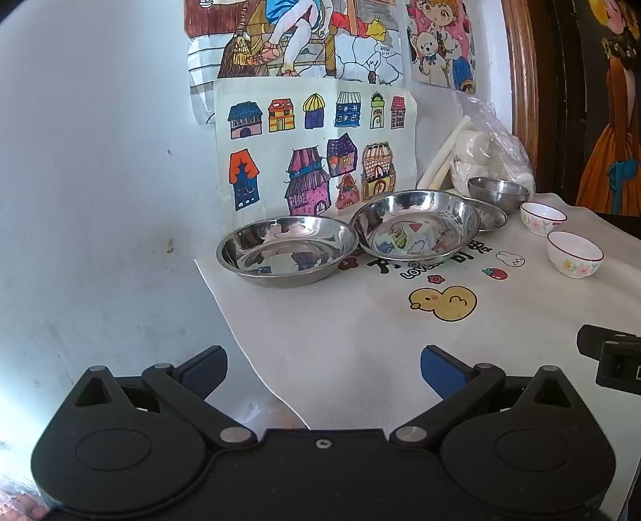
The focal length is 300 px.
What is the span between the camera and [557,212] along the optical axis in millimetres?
397

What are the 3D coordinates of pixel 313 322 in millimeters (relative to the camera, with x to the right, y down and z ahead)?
(-9, 40, 262)

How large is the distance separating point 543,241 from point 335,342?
0.381 meters

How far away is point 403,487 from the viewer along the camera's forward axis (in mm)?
43

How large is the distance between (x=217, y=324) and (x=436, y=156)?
21.19 inches

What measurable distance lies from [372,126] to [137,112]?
0.369 metres

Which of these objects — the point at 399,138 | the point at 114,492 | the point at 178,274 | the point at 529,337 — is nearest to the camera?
the point at 114,492

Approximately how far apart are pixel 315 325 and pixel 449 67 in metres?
0.626

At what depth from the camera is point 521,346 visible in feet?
0.683

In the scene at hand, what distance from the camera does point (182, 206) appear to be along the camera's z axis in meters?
0.351

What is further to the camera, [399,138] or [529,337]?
[399,138]

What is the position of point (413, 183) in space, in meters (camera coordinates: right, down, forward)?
(0.179, -0.185, 0.558)

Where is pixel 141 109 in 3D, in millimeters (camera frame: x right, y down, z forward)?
(-219, -202, 270)

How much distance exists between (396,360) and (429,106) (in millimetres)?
529

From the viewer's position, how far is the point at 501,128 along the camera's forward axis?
18.70 inches

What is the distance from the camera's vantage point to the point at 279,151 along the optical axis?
0.394m

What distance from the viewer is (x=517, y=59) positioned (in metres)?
0.485

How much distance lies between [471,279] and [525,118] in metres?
0.597

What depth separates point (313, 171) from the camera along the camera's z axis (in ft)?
1.434

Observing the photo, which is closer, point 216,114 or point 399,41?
point 216,114

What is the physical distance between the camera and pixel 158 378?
78mm

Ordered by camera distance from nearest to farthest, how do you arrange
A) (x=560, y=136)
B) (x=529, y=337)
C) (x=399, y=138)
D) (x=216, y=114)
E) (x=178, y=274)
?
(x=529, y=337), (x=216, y=114), (x=178, y=274), (x=399, y=138), (x=560, y=136)
